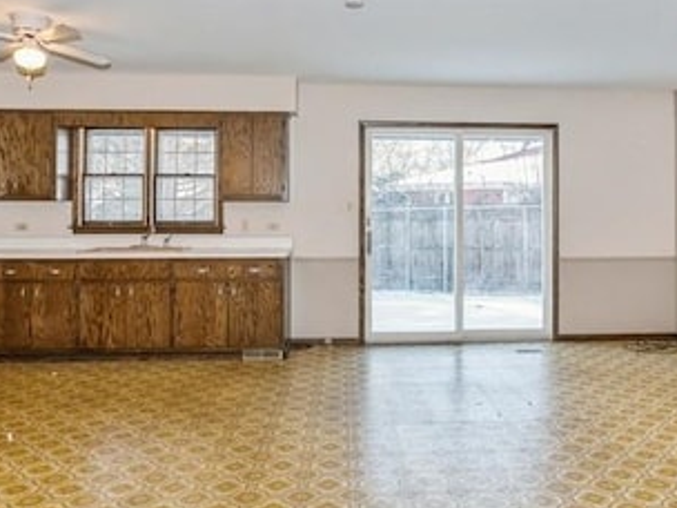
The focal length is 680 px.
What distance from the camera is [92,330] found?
6.31 meters

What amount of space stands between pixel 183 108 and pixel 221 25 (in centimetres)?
191

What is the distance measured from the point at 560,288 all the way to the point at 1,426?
5.09 meters

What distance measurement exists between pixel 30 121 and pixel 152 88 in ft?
3.83

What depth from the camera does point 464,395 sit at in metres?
5.02

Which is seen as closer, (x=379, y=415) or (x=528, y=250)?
(x=379, y=415)

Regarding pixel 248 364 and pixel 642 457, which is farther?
pixel 248 364

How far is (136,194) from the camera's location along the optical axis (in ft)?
22.0

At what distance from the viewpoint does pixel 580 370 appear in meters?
5.68

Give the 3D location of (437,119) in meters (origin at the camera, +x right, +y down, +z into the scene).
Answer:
(1.01, -1.37, 6.73)

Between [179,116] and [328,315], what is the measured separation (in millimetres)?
2416

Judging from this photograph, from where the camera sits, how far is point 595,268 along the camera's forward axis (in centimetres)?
691

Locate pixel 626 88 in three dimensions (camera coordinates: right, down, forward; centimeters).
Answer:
(294, -169, 663)

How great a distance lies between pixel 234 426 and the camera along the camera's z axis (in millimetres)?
4398

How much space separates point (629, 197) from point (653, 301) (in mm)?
1123

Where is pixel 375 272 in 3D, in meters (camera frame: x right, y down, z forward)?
(0.39, 0.18, 6.91)

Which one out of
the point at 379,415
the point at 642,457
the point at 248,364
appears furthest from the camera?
the point at 248,364

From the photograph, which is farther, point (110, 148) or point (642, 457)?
point (110, 148)

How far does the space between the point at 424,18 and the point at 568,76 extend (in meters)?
2.39

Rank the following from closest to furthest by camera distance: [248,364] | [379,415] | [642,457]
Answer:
[642,457] → [379,415] → [248,364]

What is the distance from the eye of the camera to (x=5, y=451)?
406cm

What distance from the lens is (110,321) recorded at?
631 centimetres

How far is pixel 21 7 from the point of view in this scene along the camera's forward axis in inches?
168
